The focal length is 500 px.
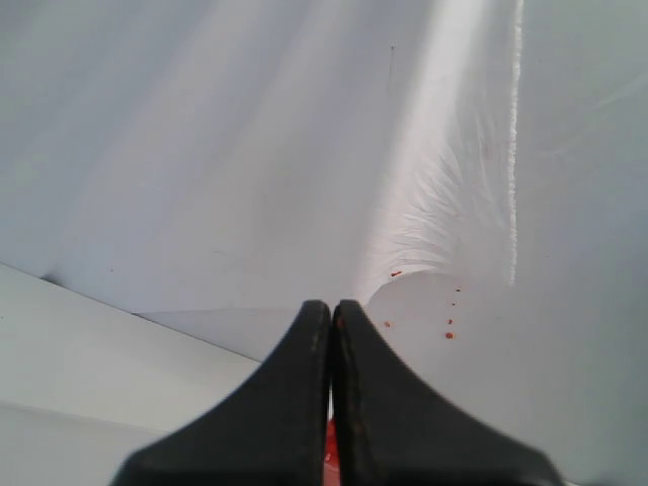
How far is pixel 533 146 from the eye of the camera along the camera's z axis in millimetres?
556

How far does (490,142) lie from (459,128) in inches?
1.50

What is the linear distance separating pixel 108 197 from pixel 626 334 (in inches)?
28.58

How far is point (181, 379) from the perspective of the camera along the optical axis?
687 millimetres

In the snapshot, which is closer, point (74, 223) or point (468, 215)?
point (468, 215)

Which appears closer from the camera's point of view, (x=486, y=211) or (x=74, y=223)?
(x=486, y=211)

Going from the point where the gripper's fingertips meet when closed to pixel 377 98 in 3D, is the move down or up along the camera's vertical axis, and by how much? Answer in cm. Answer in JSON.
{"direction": "up", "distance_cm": 17.4}

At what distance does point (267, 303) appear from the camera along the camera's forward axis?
0.729 metres

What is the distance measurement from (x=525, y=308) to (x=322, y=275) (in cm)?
26.1

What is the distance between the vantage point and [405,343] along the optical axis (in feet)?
2.259

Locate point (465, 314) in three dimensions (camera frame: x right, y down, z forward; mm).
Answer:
(183, 119, 648)

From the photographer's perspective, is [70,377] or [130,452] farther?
[70,377]

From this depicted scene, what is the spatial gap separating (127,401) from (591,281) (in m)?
0.574

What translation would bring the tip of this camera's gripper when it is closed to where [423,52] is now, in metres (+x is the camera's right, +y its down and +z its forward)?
(0.106, -0.217, 0.418)

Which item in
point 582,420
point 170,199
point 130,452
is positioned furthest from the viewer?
point 170,199

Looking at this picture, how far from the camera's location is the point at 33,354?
2.195ft

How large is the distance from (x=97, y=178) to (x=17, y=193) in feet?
0.558

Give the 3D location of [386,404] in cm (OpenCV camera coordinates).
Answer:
(0.9, 2.6, 7.2)

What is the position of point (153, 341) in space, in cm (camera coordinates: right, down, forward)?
(-25.9, 18.0, 76.1)

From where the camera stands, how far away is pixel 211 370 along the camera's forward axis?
2.370ft

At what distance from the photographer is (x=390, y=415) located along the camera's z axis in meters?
0.068

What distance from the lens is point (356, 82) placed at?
57.3cm

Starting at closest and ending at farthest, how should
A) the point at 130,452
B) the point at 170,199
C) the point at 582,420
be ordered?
1. the point at 130,452
2. the point at 582,420
3. the point at 170,199

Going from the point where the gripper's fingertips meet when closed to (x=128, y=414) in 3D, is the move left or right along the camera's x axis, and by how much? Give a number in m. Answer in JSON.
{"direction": "left", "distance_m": 0.235}

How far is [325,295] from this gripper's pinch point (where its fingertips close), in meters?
0.575

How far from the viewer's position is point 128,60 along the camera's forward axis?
0.691 meters

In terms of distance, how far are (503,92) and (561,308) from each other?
265mm
